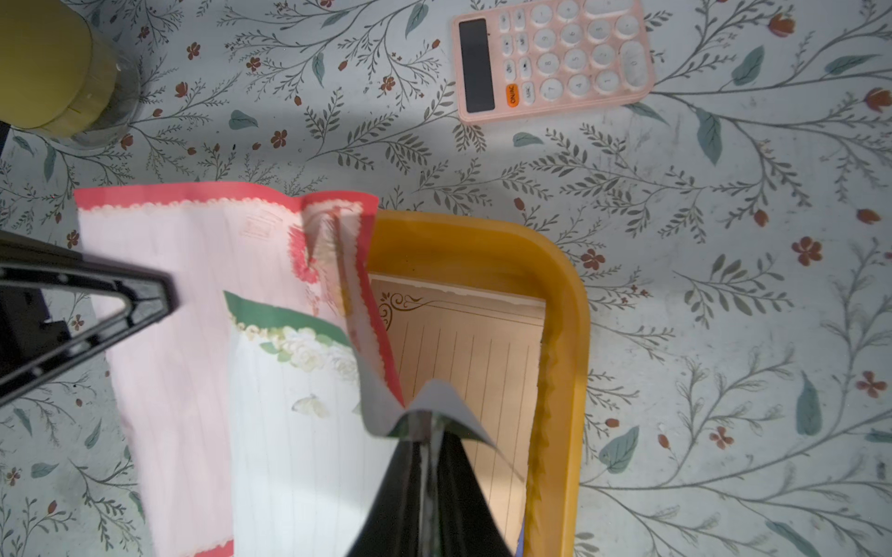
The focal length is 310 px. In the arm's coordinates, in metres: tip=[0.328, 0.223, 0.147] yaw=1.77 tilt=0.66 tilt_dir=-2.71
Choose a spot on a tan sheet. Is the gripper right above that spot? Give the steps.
Tan sheet: at (473, 366)
Spot straight below the gripper: (466, 386)
Offset right in the image ~ 0.005 m
Offset up in the image ~ 0.013 m
Image right, in the arm's axes = (cos(yaw), sin(yaw)) = (cos(1.77), sin(1.77)) = (-0.198, 0.980)
Image up, in the arm's axes = (-sin(yaw), cos(yaw)) = (-0.980, -0.198)
Move = offset right * image right + offset up * image up = 0.005 * (-0.198, 0.980) + 0.013 * (-0.980, -0.198) = (-0.014, 0.002) m
New position = tip + move = (0.328, 0.223) + (-0.014, 0.002) = (0.314, 0.225) m
Length of the move = sqrt((-0.014)**2 + 0.002**2) = 0.014 m
Lined up (within 0.02 m)? 0.014 < 0.02, so yes
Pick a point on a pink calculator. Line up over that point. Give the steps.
Pink calculator: at (554, 58)
Spot straight below the gripper: (466, 386)
Offset right in the image ~ 0.069 m
Offset up in the image ~ 0.225 m
Image right, in the arm's axes = (cos(yaw), sin(yaw)) = (cos(1.77), sin(1.77)) = (-0.198, 0.980)
Image up, in the arm's axes = (-sin(yaw), cos(yaw)) = (-0.980, -0.198)
Move = offset right * image right + offset up * image up = 0.069 * (-0.198, 0.980) + 0.225 * (-0.980, -0.198) = (-0.234, 0.023) m
New position = tip + move = (0.328, 0.223) + (-0.234, 0.023) = (0.094, 0.246) m
Length of the move = sqrt((-0.234)**2 + 0.023**2) = 0.235 m
Already lined up (within 0.02 m)? 0.235 >= 0.02, so no
